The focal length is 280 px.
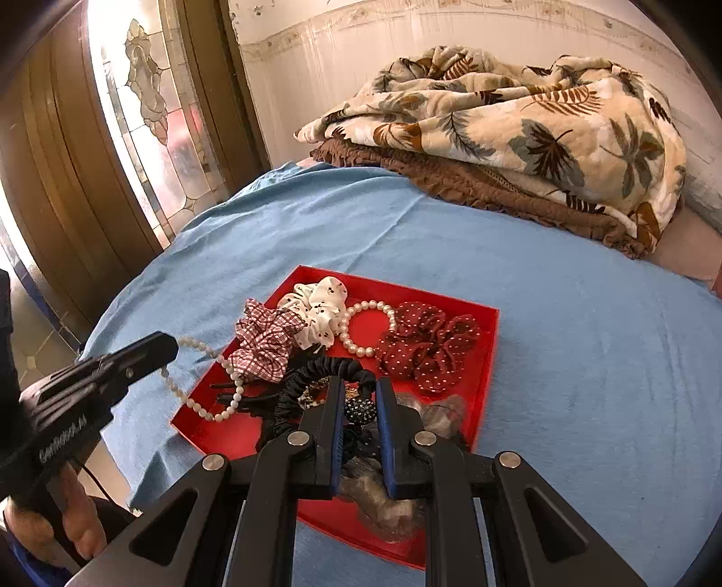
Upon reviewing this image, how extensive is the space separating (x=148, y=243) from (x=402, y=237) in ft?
2.806

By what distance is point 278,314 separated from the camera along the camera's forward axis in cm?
24.6

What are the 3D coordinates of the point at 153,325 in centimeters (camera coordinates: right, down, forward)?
(-30.9, 2.1, 34.0)

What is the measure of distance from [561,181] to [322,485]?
1.696ft

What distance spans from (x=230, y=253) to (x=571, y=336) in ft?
1.714

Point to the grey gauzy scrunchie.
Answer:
(433, 413)

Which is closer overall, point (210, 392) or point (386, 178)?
point (210, 392)

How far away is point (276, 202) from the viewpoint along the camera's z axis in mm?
568

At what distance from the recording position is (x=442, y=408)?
161 millimetres

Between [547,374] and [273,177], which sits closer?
[547,374]

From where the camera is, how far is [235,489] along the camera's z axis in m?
0.060

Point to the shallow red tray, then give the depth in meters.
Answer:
(492,334), 0.234 meters

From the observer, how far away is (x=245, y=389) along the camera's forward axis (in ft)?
0.704

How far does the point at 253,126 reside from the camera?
2.944 feet

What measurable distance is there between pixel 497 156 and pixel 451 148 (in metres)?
0.085

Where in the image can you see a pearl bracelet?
(368, 328)

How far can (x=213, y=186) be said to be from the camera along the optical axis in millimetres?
892

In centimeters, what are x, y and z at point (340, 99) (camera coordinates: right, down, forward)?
(-5.9, -76.3, 78.1)

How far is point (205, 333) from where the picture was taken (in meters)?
0.312

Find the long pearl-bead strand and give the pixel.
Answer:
[199,389]

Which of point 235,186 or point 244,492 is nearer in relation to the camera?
point 244,492
